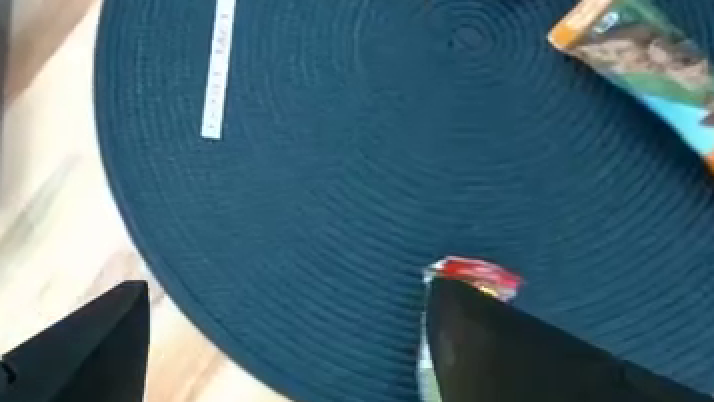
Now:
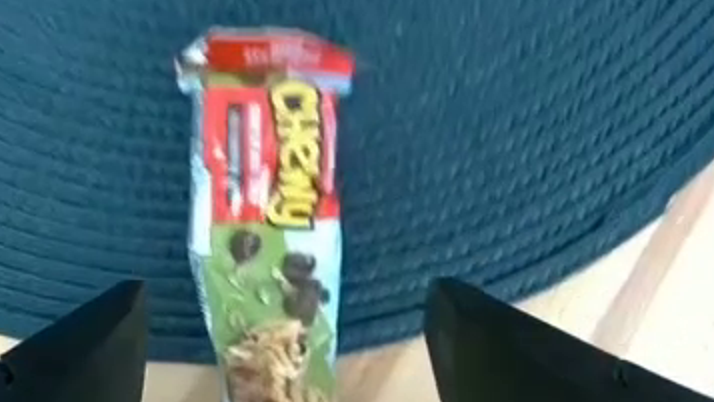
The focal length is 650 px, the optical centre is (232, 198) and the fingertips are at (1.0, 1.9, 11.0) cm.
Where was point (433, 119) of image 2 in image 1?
[561, 320]
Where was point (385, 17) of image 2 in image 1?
[535, 260]
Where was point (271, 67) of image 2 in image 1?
[474, 277]
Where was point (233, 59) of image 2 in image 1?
[454, 269]
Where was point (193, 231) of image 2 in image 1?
[424, 354]
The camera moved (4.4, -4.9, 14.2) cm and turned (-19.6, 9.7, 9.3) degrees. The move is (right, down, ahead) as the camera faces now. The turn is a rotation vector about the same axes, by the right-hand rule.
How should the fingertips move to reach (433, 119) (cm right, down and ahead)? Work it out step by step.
In image 1: (561, 320)
Lens distortion: small
Corrected for the turn = (561, 320) rotated by (19.6, -9.7, -9.3) degrees = (431, 52)
Parallax in y = 52 - 119 = -67 px
Pixels from centre = 52 - 198 = -146 px
Depth = (focal length * move down - pixels from centre * move ahead) / parallax = (650 * (-4.9) - (-146) * 14.2) / (-67) = (-3185 - (-2073.2)) / (-67) = -1111.8 / (-67) = 16.6 cm
Right of the camera = (x - centre x) * depth / focal length = (433 - 232) * 16.6 / 650 = 5.1 cm
Down from the camera = (y - centre y) * depth / focal length = (119 - 198) * 16.6 / 650 = -2.0 cm
Offset = (right, down, depth) - fingertips = (5.1, -2.0, 16.6) - (1.0, 1.9, 11.0) = (4.1, -3.9, 5.6) cm
Between the fingers? no
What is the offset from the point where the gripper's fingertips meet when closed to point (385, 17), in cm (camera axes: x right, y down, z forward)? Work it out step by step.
In image 1: (535, 260)
Lens distortion: small, but the parallax is too slight for a reliable depth
Depth by eye ≈ 16.3 cm
Right of the camera = (x - centre x) * depth / focal length = (385 - 232) * 16.3 / 650 = 3.8 cm
Down from the camera = (y - centre y) * depth / focal length = (17 - 198) * 16.3 / 650 = -4.5 cm
Offset = (right, down, depth) - fingertips = (3.8, -4.5, 16.3) - (1.0, 1.9, 11.0) = (2.8, -6.4, 5.3) cm
Between the fingers? no
